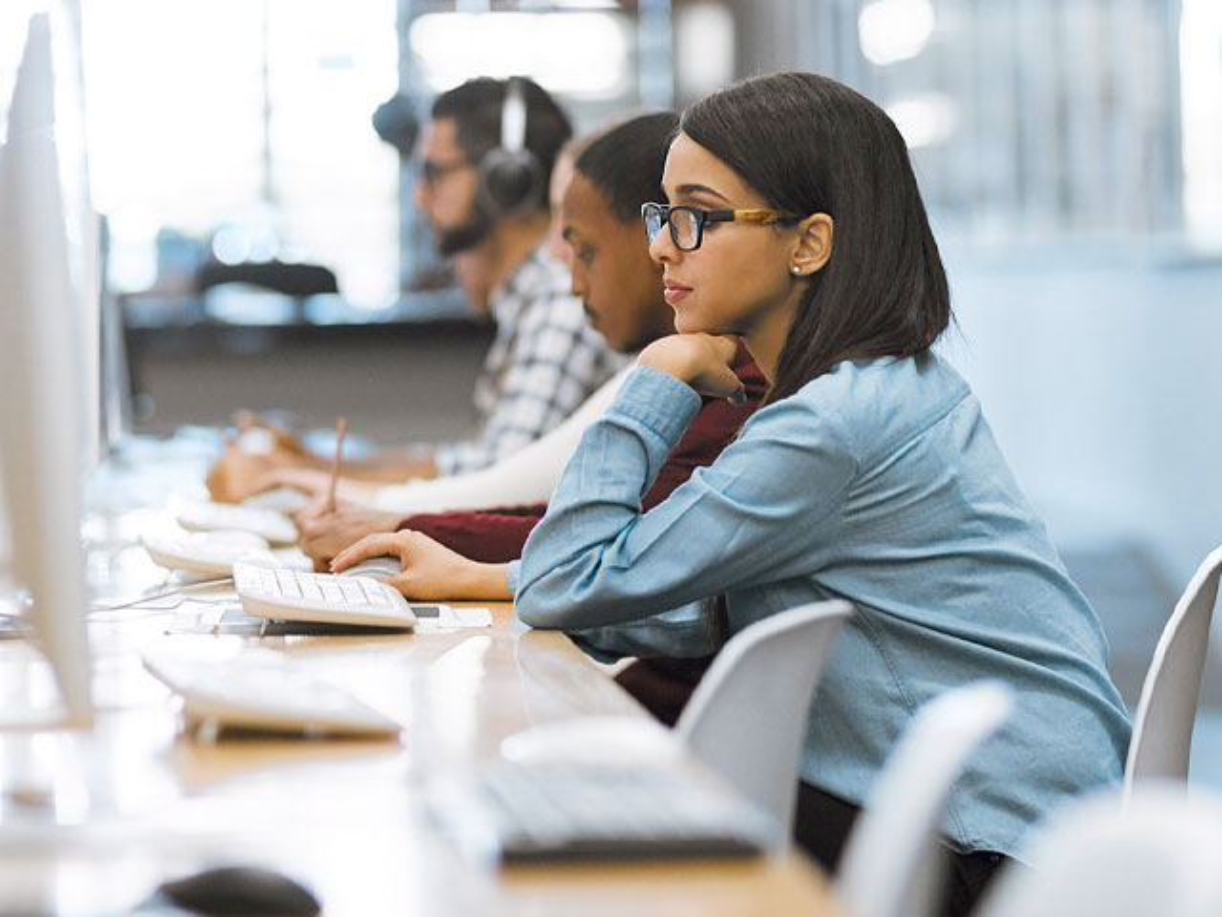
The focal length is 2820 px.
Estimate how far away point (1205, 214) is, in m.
5.501
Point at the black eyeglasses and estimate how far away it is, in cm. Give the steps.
Location: (697, 220)
Endpoints: (646, 224), (799, 216)
Size in pixels = √((799 - 646)² + (224 - 216)²) = 153 px
Actual size ≈ 14.0 cm
Depth = focal length × actual size / size in pixels = 2820 × 14.0 / 153 = 258.0 cm
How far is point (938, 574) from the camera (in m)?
2.438
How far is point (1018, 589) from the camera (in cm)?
243.8
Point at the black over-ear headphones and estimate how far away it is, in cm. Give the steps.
Location: (510, 161)
Endpoints: (508, 214), (516, 77)
Size in pixels = √((516 - 508)² + (214 - 77)²) = 137 px
Actual size ≈ 21.7 cm
Depth = focal length × actual size / size in pixels = 2820 × 21.7 / 137 = 446.7 cm
